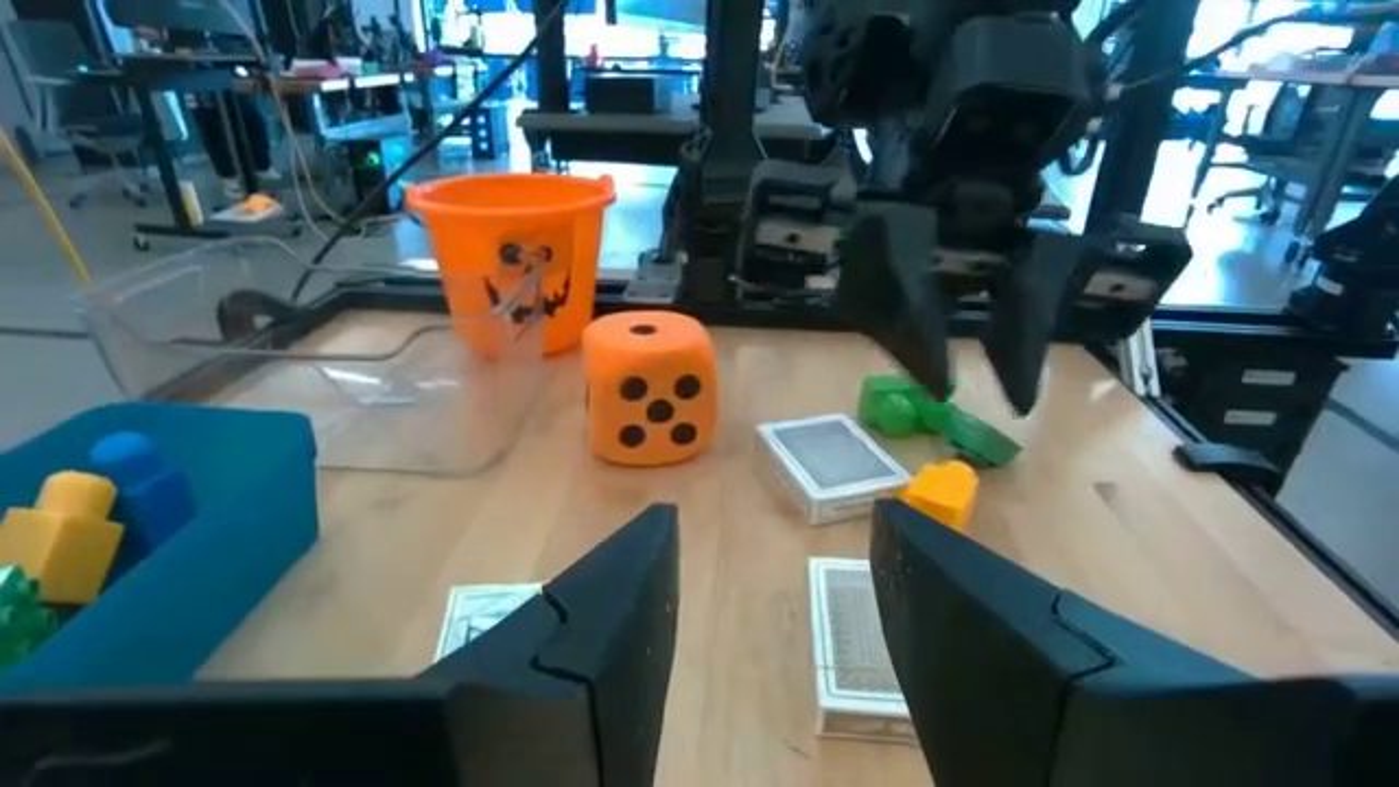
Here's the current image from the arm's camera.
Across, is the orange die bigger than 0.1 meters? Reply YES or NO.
NO
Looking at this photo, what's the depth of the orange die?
0.427 meters
